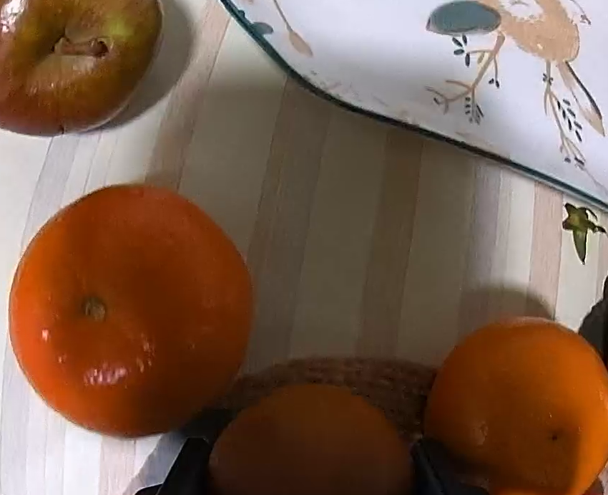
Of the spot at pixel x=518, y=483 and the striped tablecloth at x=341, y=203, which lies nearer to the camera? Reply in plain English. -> The spot at pixel x=518, y=483 is closest.
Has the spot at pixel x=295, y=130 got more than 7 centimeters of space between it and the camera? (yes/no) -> yes
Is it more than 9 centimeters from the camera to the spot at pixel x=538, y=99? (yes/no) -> yes
